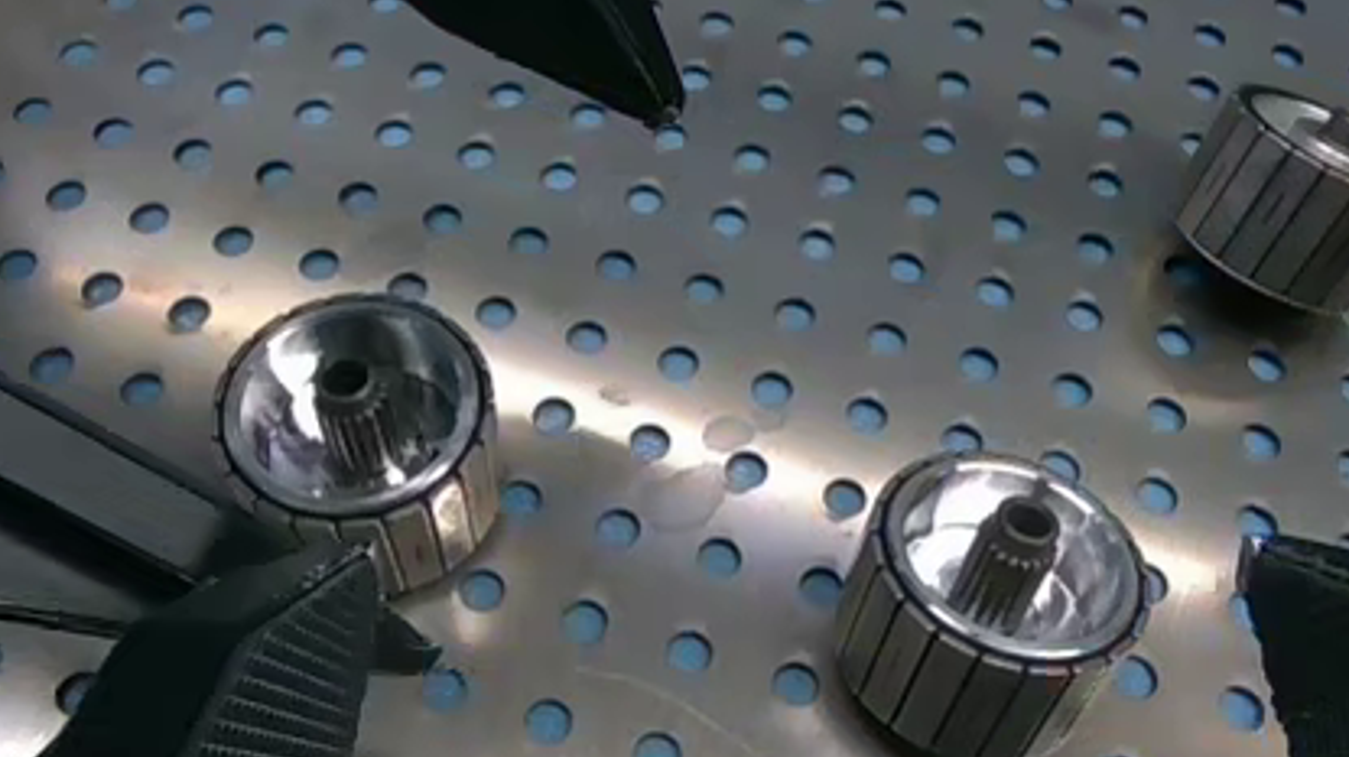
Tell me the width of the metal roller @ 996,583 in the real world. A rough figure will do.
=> About 35 millimeters.
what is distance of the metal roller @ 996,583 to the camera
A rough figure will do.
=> Approximately 167 millimeters.
